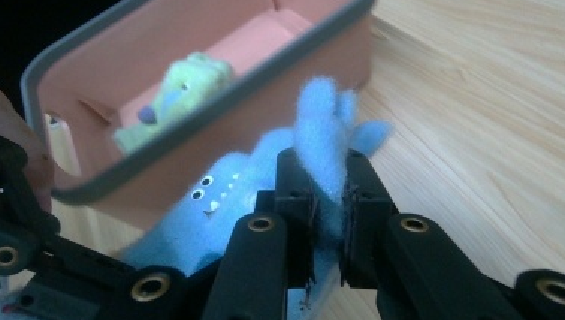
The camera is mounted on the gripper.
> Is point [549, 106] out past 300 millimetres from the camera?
no
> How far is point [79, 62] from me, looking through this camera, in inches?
12.3 inches
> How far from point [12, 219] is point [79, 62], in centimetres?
27.8 centimetres
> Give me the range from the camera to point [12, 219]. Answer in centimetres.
8.7 centimetres
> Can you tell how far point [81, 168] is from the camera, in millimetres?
259 millimetres
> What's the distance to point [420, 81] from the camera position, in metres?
0.270 metres
